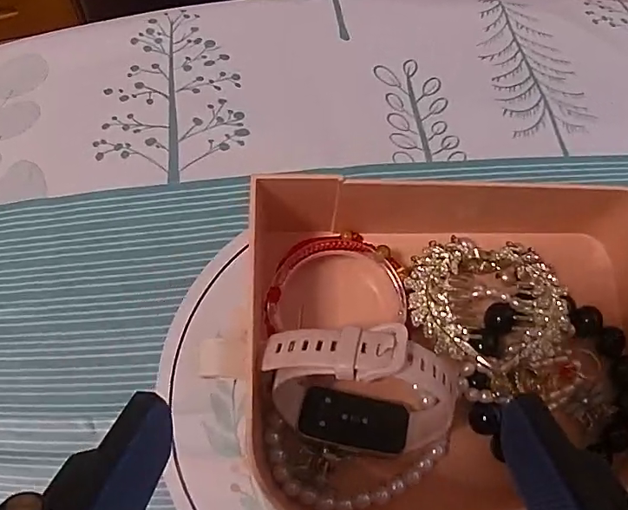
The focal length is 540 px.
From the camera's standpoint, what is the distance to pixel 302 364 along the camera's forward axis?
0.21 m

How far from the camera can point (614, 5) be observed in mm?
361

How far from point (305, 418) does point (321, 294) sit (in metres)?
0.07

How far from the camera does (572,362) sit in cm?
23.7

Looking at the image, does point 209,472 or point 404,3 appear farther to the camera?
point 404,3

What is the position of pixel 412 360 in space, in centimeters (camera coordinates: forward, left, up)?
(23.0, -4.3, -4.6)

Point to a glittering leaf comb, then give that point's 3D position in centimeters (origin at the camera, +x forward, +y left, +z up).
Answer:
(482, 277), at (24.9, -8.1, -1.1)

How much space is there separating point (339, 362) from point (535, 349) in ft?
0.30

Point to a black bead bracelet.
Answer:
(620, 374)

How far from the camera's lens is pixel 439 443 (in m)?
0.23

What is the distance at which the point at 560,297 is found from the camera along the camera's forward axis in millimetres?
242

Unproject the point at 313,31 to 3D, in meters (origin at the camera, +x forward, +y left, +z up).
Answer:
(0.330, 0.001, 0.147)

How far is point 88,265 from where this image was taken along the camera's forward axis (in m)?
0.26

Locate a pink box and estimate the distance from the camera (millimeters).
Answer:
(527, 190), 234 millimeters

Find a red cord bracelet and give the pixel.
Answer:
(329, 245)

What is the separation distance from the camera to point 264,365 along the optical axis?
20.9cm

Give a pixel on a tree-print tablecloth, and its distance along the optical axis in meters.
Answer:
(6, 313), 0.253 meters

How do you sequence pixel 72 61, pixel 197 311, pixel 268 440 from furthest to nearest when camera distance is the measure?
pixel 72 61 > pixel 197 311 > pixel 268 440

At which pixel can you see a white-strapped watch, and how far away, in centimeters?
[343,352], 21.9 centimeters

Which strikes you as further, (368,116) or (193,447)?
(368,116)

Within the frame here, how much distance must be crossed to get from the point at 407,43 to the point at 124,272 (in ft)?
0.74

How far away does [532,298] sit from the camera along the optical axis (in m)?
0.24

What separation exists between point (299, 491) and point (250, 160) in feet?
0.57
